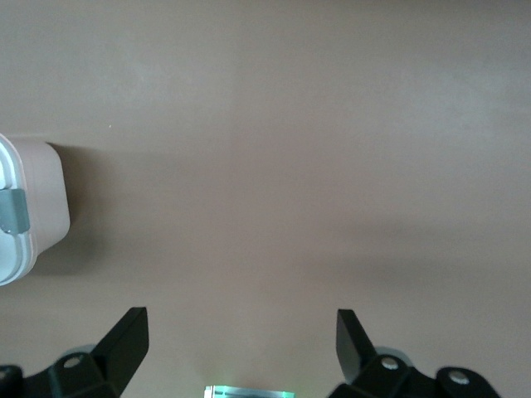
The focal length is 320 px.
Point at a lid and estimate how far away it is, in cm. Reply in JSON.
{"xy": [17, 256], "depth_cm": 47.6}
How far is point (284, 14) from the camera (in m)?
0.539
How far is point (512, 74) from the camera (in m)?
0.552
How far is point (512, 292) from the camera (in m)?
0.635
